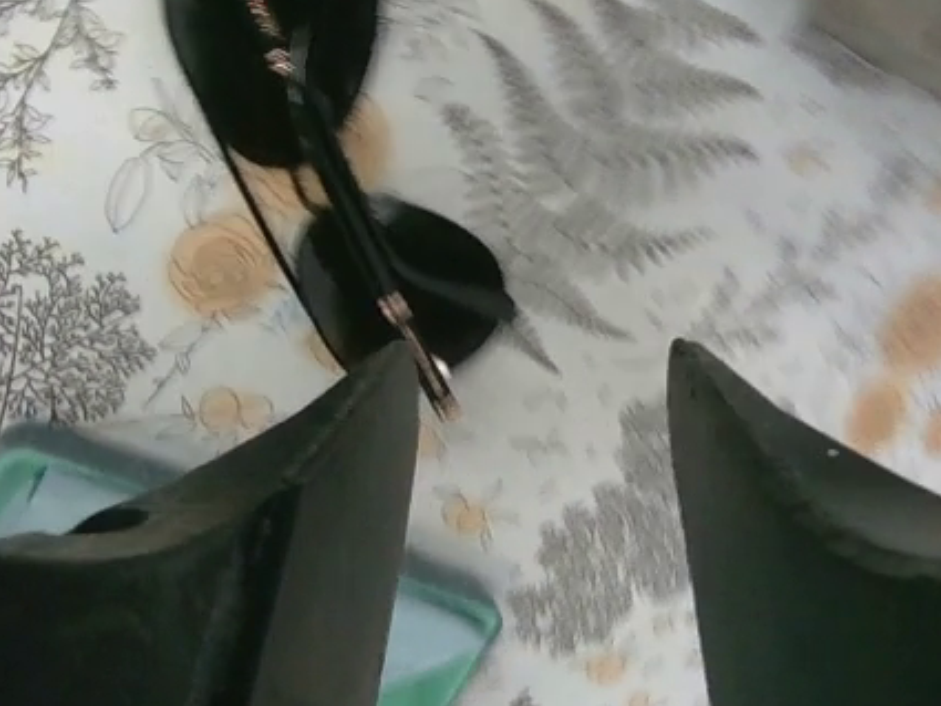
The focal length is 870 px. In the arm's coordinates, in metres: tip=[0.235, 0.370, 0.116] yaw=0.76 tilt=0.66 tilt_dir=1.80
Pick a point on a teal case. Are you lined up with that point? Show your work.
Teal case: pixel (43, 479)
Going straight down, the gripper lands at: (399, 217)
Error right in the picture ≈ -0.097 m
Error up in the picture ≈ -0.056 m
Picture right, in the arm's axes = (cos(yaw), sin(yaw)) = (cos(0.76), sin(0.76)) = (0.725, 0.689)
Picture up, in the arm's axes = (-sin(yaw), cos(yaw)) = (-0.689, 0.725)
Move = error right × picture right + error up × picture up = -0.097 × (0.725, 0.689) + (-0.056) × (-0.689, 0.725) = (-0.032, -0.107) m
Goal = tip + move = (0.235, 0.370) + (-0.032, -0.107) = (0.203, 0.263) m
Distance to move = √((-0.032)² + (-0.107)²) = 0.112 m
Lined up (within 0.02 m)? 0.112 ≥ 0.02, so no
